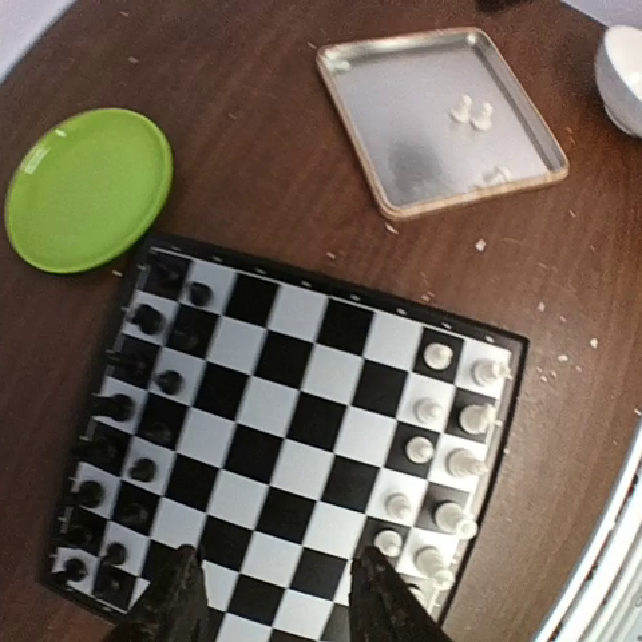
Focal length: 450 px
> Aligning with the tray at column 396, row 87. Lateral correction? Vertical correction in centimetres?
Go 10.0cm right and 14.0cm up.
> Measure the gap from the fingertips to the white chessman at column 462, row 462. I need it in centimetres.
20.5cm, roughly.
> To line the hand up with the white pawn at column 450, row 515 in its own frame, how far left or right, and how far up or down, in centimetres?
It's 10.6cm right and 11.6cm down.
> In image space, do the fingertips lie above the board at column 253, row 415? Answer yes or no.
No.
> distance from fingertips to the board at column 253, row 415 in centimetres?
Estimated at 18.9cm.
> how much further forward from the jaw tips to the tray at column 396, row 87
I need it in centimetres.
Something like 32.9cm.
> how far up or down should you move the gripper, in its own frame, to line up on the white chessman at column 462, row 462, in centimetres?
You'd move 9.3cm down.
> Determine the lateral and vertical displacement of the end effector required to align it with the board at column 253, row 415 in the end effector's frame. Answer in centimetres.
You'd move 1.5cm left and 7.6cm down.
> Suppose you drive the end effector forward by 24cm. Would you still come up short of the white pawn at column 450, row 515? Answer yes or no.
No
